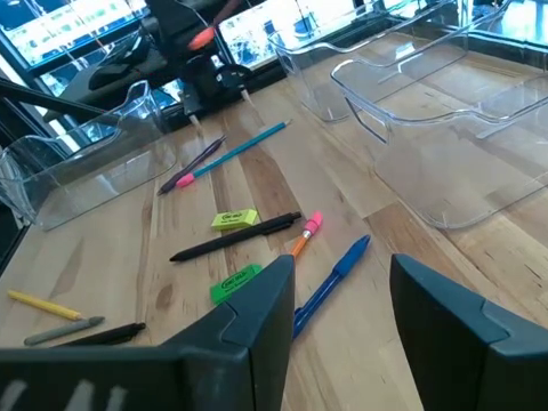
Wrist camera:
the blue pen at column 328, row 284 z-depth: 28.1 cm
sensor-to-point column 63, row 297 distance: 43.0 cm
camera proximity point column 332, row 102 vs point column 177, row 117: point column 332, row 102
camera proximity point column 362, row 180 vs point column 180, row 35: point column 362, row 180
depth of point column 432, row 121: 20.6 cm
